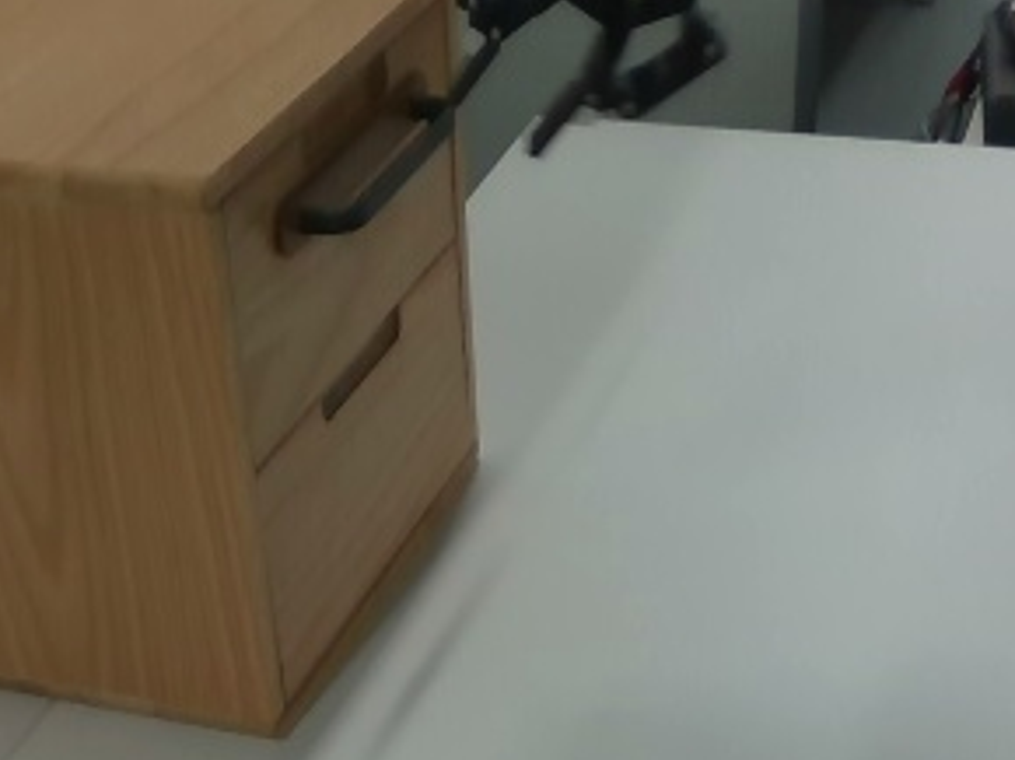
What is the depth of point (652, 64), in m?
1.048
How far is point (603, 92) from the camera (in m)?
1.038
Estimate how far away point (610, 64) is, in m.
1.024
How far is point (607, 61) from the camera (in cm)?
102.2
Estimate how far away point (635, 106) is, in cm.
104.1
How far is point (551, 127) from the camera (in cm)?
105.7
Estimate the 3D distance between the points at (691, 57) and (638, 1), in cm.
4.2
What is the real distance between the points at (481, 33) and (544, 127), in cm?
6.1
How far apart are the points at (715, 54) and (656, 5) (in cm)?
3.8
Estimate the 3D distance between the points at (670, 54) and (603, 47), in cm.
3.7
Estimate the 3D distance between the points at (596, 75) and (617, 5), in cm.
4.0
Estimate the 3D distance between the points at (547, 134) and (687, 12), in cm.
9.0
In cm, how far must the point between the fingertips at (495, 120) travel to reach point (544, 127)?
2.5
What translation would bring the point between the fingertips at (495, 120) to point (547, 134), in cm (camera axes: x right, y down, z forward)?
2.6, 0.9, -0.9
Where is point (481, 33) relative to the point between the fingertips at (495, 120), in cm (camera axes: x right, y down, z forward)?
-0.8, -3.2, -3.8
